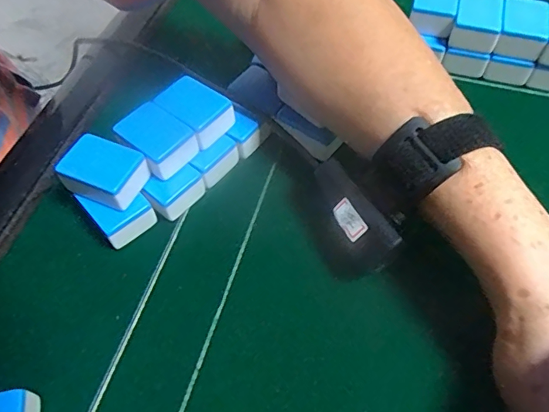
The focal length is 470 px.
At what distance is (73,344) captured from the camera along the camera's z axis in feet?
0.917

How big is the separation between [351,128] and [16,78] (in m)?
0.426

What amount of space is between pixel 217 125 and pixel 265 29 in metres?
0.072

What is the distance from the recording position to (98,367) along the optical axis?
272mm

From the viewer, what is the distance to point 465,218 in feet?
0.766

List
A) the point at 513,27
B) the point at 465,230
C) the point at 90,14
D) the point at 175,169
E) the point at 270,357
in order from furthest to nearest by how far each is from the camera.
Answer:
1. the point at 90,14
2. the point at 513,27
3. the point at 175,169
4. the point at 270,357
5. the point at 465,230

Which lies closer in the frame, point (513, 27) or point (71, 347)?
point (71, 347)

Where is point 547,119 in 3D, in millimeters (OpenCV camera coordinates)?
(227, -72, 390)

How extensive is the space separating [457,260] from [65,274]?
0.819ft

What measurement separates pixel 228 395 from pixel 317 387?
0.165ft

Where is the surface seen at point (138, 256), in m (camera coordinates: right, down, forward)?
(-0.090, 0.034, 0.310)

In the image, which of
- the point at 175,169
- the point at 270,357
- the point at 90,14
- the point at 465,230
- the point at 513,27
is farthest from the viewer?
the point at 90,14

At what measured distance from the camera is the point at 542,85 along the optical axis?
0.374 metres

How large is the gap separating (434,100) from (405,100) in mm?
15

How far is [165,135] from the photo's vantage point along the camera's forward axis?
0.995 ft

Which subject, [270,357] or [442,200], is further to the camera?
[270,357]

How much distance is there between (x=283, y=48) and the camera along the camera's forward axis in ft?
0.913

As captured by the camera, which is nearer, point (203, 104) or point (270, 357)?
point (270, 357)

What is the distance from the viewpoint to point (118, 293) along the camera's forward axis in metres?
0.296

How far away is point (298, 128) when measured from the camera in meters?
0.335

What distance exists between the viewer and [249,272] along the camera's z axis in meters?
0.304

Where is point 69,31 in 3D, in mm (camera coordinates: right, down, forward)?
(-355, -303, 812)

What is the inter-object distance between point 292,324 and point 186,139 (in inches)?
5.32
